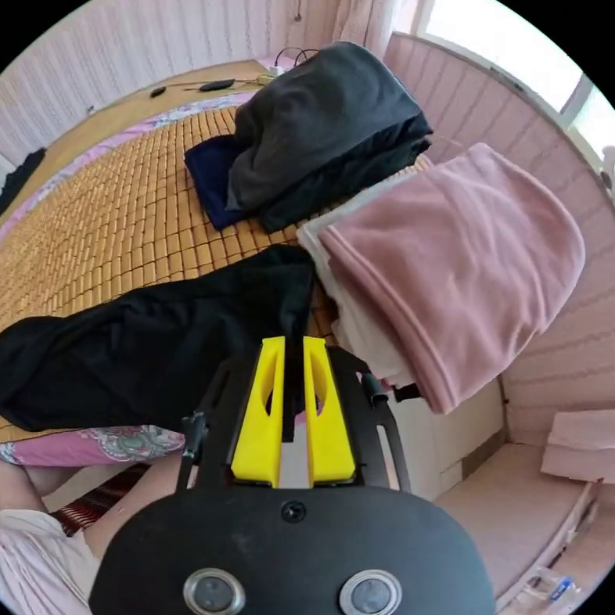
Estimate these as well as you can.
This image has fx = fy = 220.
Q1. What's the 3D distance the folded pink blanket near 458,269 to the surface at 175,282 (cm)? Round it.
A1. about 41 centimeters

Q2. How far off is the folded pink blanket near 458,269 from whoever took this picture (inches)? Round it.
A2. about 9 inches

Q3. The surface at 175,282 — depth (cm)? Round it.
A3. about 33 centimeters

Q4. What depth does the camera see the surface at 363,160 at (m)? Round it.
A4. about 0.38 meters

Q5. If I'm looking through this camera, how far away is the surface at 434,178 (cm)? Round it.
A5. about 25 centimeters

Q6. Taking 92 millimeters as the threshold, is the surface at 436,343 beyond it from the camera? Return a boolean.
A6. true

